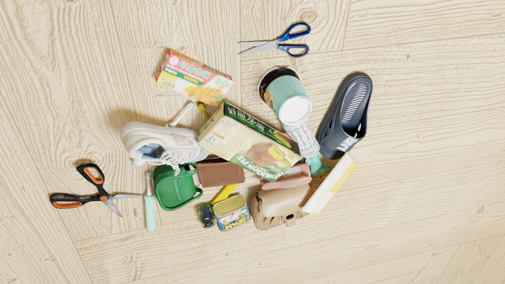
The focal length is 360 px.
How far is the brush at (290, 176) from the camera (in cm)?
102.6
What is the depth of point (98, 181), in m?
0.927
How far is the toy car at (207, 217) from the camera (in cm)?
107.9
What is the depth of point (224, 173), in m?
0.964
